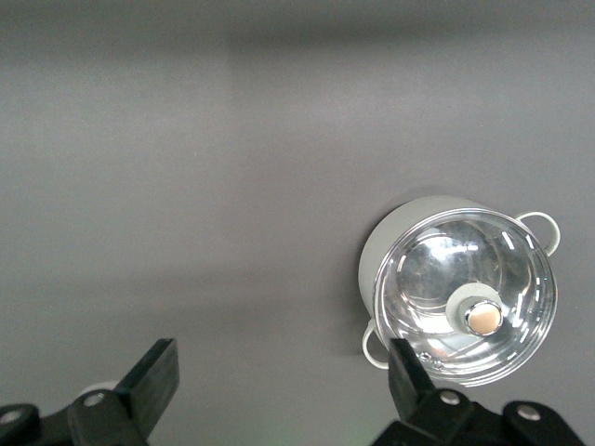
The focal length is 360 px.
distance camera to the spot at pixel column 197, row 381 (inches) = 25.2
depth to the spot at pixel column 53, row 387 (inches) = 25.2
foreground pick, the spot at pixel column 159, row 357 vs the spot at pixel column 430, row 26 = spot at pixel column 159, row 357
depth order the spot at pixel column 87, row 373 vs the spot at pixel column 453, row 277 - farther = spot at pixel column 87, row 373
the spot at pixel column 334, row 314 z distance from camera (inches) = 24.3
